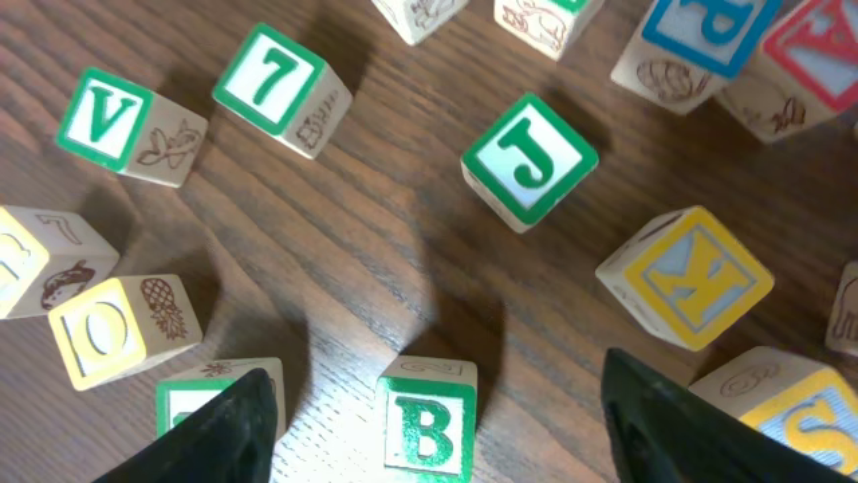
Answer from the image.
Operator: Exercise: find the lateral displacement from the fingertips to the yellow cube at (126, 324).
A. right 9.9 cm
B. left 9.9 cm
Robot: B. left 9.9 cm
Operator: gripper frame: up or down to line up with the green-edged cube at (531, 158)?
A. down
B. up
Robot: B. up
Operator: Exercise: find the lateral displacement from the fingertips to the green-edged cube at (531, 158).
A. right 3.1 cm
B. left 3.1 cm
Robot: A. right 3.1 cm
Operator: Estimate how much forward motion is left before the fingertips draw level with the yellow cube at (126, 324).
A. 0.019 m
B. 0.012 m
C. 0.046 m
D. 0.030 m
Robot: C. 0.046 m
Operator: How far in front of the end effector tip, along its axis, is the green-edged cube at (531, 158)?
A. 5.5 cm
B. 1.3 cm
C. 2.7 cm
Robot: A. 5.5 cm
